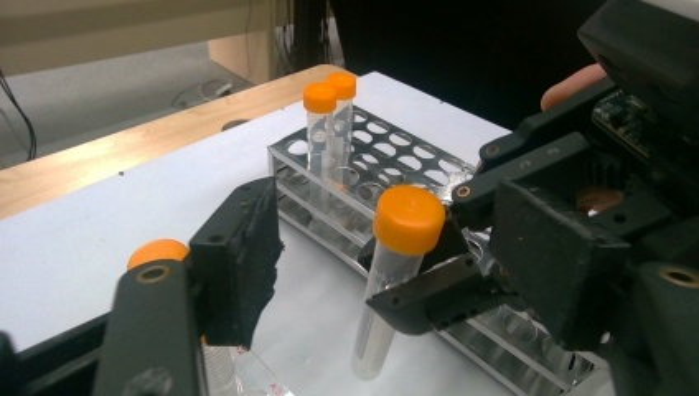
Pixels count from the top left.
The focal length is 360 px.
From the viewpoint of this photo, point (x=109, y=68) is 201 centimetres away.
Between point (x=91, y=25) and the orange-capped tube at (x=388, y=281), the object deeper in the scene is point (x=91, y=25).
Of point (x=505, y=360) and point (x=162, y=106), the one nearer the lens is point (x=505, y=360).
